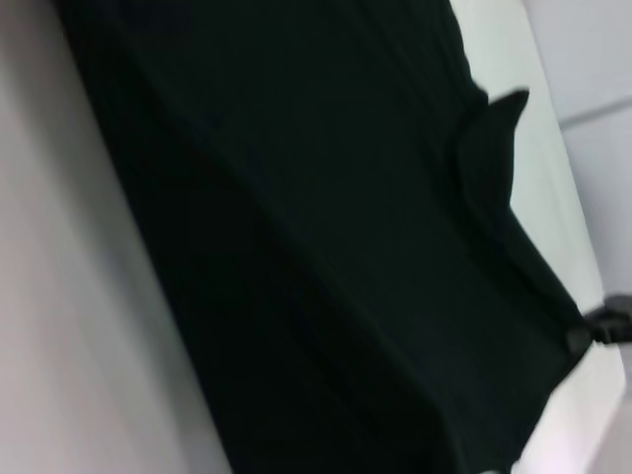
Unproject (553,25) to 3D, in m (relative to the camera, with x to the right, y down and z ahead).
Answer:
(0.345, -0.305, 0.860)

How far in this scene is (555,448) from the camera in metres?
0.51

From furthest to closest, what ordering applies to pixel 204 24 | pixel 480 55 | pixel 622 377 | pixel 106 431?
1. pixel 622 377
2. pixel 480 55
3. pixel 204 24
4. pixel 106 431

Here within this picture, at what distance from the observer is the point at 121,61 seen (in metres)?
0.21

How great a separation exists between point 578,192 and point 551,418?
0.44m

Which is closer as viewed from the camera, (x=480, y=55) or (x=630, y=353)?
(x=480, y=55)

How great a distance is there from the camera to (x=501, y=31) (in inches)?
28.38

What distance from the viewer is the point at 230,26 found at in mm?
288

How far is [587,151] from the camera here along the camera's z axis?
853 millimetres

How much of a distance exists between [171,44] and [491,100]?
0.44 meters

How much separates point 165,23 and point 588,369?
598 mm

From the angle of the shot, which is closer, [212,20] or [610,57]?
[212,20]

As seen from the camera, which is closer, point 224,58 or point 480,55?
point 224,58

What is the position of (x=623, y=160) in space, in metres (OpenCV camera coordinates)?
(0.427, -0.109, 0.827)

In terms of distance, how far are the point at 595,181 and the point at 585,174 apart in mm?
17

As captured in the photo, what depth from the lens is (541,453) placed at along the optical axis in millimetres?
481

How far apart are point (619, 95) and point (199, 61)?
0.73m

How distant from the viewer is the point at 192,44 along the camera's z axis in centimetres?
26.1

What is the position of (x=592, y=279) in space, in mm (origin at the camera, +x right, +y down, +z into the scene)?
(372, 52, 796)

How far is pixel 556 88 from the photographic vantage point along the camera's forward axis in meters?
0.87

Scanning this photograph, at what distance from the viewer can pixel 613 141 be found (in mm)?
831

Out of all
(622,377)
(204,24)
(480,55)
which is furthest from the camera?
(622,377)

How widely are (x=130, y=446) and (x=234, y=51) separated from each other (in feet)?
0.60
